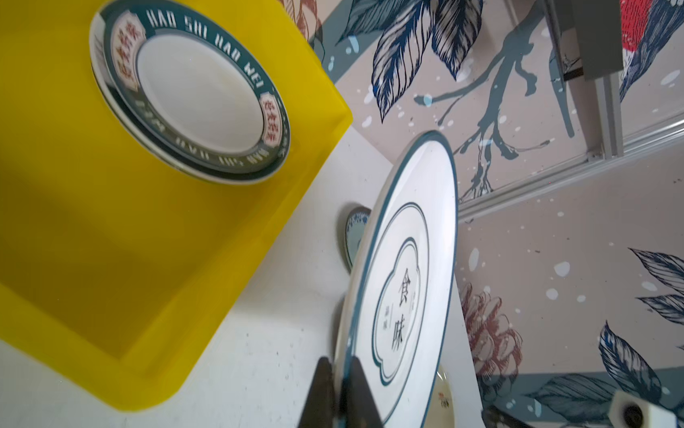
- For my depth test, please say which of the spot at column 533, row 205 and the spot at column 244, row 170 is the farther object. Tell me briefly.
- Looks like the spot at column 533, row 205.
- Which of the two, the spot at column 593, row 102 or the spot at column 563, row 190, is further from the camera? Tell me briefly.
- That would be the spot at column 563, row 190.
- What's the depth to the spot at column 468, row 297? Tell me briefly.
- 0.784 meters or so.
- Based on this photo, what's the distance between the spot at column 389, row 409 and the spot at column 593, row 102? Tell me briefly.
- About 0.735 meters.
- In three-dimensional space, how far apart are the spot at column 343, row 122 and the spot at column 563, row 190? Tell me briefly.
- About 0.681 meters.
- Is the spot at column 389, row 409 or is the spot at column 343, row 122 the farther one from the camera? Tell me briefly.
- That's the spot at column 343, row 122.
